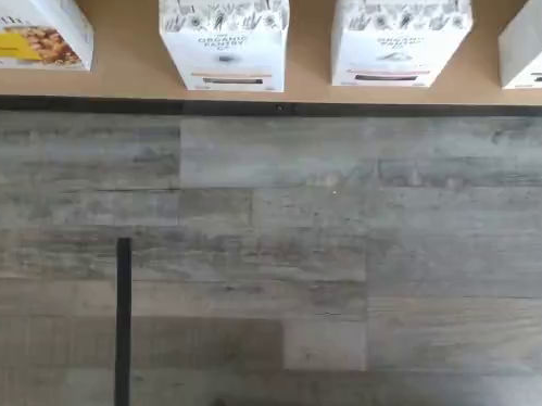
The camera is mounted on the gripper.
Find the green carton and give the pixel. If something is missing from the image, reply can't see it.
can't see it
Locate the bottom shelf with one point. If something is missing from the image, reply can't see it.
<124, 67>
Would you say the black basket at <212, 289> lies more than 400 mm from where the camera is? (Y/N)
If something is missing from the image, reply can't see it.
can't see it
